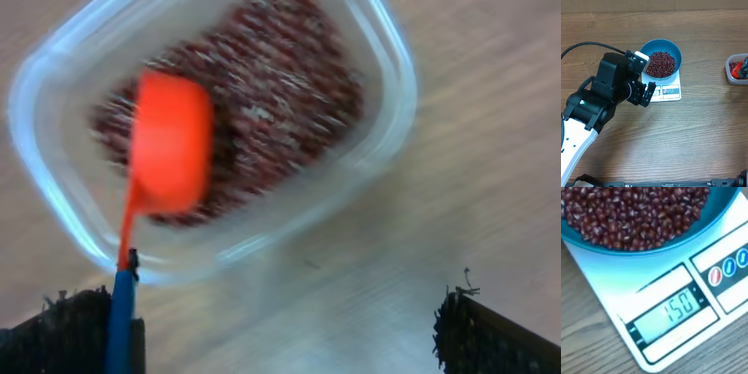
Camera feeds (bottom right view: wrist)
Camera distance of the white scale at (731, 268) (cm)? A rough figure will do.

34

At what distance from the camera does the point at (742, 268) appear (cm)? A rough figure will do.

34

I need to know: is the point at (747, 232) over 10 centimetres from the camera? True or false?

True

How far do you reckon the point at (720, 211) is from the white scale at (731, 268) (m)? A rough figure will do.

0.08

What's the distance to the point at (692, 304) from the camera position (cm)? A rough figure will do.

33

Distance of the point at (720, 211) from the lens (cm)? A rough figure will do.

27

